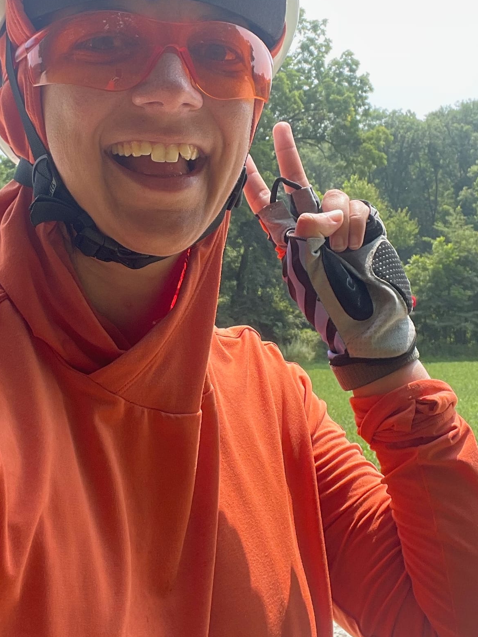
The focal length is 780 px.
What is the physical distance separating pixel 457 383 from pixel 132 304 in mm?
26106

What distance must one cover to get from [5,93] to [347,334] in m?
0.91

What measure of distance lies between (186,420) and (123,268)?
1.01 feet

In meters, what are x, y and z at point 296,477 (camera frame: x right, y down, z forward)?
(0.12, 0.33, 1.66)

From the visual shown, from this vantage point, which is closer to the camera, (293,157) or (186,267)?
(186,267)

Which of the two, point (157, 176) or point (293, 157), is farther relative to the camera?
point (293, 157)

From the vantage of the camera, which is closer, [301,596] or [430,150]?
[301,596]

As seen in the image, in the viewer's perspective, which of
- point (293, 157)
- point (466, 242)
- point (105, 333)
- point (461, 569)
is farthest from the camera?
point (466, 242)

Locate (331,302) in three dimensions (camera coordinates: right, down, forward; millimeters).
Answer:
(200, -36, 1693)

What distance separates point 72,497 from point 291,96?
3600 cm

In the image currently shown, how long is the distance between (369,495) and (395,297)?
44 centimetres

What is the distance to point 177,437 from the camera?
1389mm

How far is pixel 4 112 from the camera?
167 cm

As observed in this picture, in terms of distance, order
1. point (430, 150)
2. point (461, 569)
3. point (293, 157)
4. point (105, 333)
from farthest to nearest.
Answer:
1. point (430, 150)
2. point (293, 157)
3. point (461, 569)
4. point (105, 333)

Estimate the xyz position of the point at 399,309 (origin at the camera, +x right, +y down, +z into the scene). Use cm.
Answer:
(35, -2, 169)

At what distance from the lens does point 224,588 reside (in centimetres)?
139

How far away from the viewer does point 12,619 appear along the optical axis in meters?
1.08

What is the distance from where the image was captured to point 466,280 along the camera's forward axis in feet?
144

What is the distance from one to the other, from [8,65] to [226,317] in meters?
34.0

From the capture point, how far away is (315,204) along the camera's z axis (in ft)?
6.02

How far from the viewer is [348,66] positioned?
39.9m

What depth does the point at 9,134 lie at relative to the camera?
5.45ft

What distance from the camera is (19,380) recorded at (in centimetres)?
120
